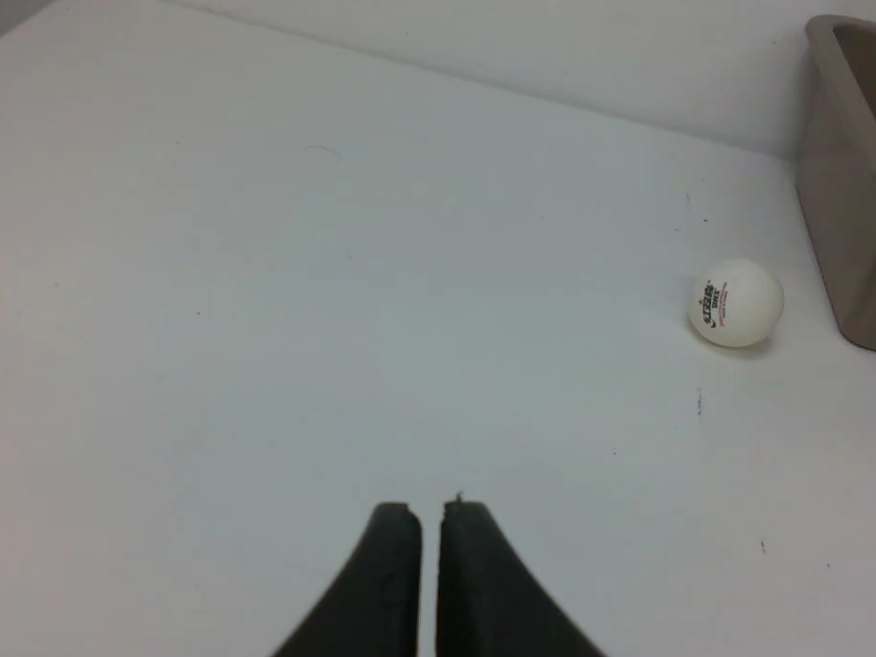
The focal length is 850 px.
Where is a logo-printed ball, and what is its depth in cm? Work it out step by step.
Pixel: (736, 301)
Endpoints: (694, 289), (779, 318)
Size in pixels = √((779 − 694)² + (318 − 289)²) = 90 px
Actual size ≈ 3.7 cm
Depth = focal length × actual size / size in pixels = 850 × 3.7 / 90 = 34.9 cm
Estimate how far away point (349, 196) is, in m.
0.425
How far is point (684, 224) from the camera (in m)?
0.466
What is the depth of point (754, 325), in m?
0.373
